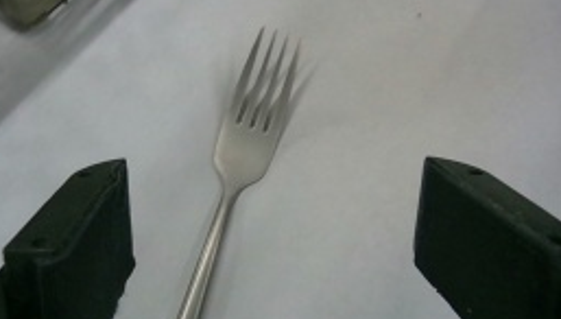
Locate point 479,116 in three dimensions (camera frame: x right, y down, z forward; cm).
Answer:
(8.9, -1.9, 22.3)

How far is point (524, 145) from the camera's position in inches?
8.72

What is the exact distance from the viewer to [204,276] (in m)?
0.18

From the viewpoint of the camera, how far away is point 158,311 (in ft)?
0.56

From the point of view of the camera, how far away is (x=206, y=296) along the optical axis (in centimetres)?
17.5

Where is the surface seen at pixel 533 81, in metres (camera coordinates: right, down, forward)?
(0.119, -0.037, 0.235)

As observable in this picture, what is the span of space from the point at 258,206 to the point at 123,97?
7.4cm

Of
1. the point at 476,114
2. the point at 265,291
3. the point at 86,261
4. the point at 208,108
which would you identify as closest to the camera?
the point at 86,261

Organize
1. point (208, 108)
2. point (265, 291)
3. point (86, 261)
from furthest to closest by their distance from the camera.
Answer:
1. point (208, 108)
2. point (265, 291)
3. point (86, 261)

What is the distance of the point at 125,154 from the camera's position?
7.41 inches

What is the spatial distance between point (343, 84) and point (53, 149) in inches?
5.03

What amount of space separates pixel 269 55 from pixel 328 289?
104mm

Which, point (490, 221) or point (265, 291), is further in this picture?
point (265, 291)

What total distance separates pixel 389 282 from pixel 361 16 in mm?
124

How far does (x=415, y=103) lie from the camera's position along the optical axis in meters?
0.22

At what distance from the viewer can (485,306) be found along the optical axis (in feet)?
0.28

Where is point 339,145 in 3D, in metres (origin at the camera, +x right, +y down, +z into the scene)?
(0.025, -0.006, 0.206)

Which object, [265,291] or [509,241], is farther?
[265,291]

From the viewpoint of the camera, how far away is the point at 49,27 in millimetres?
201

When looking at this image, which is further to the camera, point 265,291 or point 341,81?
point 341,81

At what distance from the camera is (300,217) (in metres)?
0.19

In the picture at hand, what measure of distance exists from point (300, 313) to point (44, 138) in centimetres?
12.2

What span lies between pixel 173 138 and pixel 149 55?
0.04m
